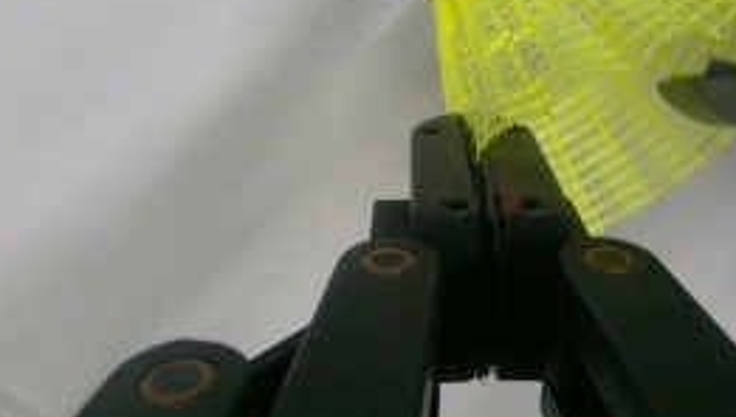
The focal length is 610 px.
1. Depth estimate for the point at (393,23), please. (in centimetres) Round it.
The point at (393,23) sits about 17 cm away.
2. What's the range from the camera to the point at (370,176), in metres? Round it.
About 0.17 m.
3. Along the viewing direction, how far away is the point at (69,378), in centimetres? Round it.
17 cm from the camera.
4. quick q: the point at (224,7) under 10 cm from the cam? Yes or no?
no
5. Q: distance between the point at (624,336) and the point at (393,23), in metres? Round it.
Just about 0.13 m.
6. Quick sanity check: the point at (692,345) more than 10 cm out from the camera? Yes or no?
no
